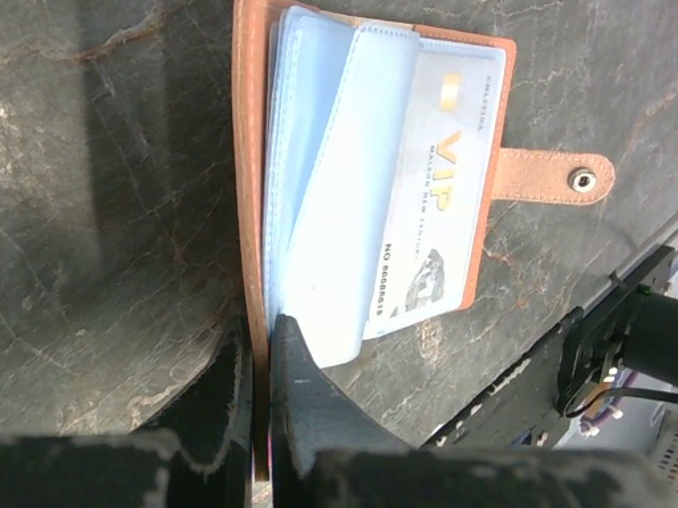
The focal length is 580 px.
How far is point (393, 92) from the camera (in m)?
0.150
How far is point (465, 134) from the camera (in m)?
0.198
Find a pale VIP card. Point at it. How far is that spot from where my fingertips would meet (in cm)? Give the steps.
Where the fingertips would meet: pixel (262, 329), depth ~ 14.9 cm
Pale VIP card: pixel (458, 70), depth ~ 18.7 cm
Forward = object depth - fingertip depth = 18.7 - 14.9 = 3.8 cm
Right of the fingertips ~ 6.4 cm
Down from the fingertips ~ -8.0 cm
Distance = sqrt(forward**2 + right**2 + down**2) = sqrt(3.8**2 + 6.4**2 + (-8.0)**2) = 10.9 cm
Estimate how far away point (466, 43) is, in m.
0.194
